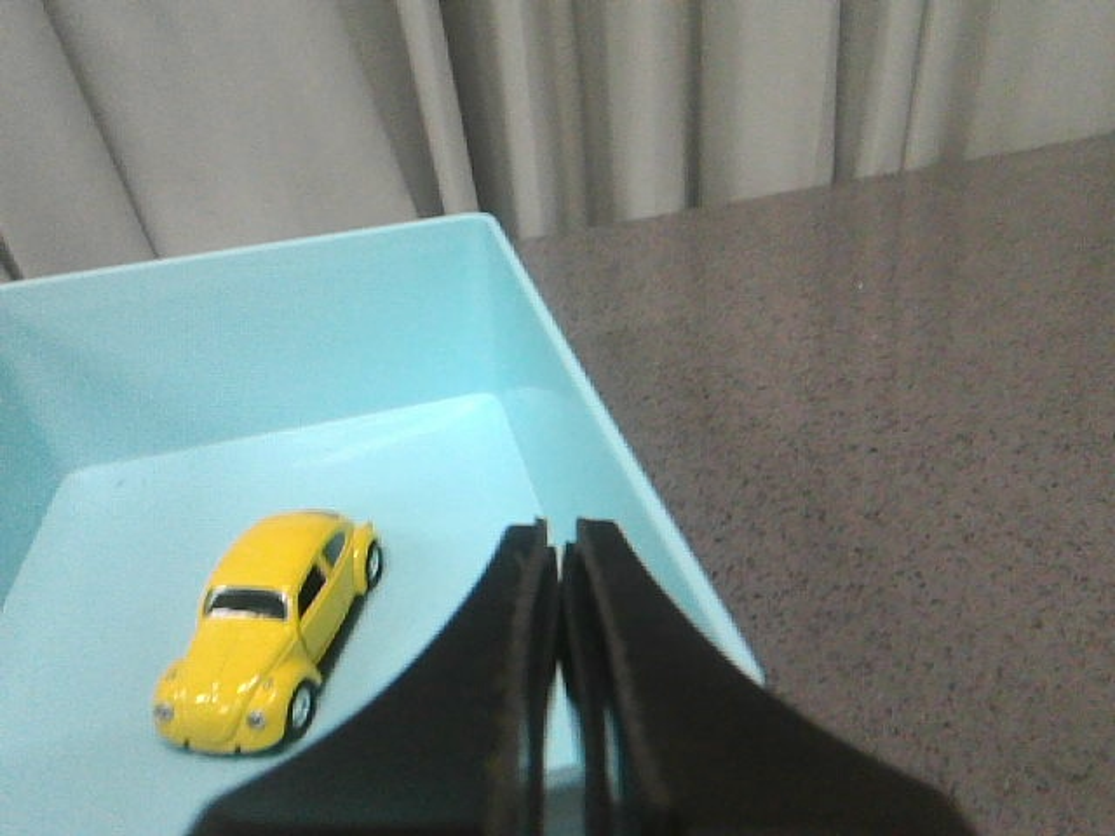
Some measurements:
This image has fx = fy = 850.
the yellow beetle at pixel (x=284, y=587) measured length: 3.5 in.
